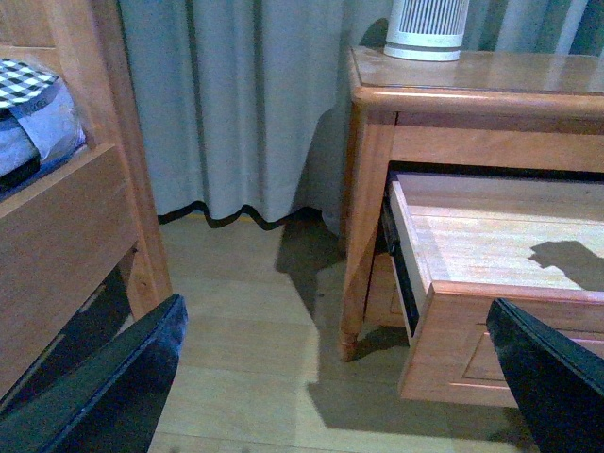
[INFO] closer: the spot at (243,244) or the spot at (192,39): The spot at (192,39)
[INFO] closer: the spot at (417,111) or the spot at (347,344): The spot at (417,111)
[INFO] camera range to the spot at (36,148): 38 cm
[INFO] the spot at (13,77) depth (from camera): 39 cm
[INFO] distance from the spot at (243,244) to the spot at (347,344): 46 cm
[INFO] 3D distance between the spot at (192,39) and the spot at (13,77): 53 cm
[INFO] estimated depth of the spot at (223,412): 60 cm
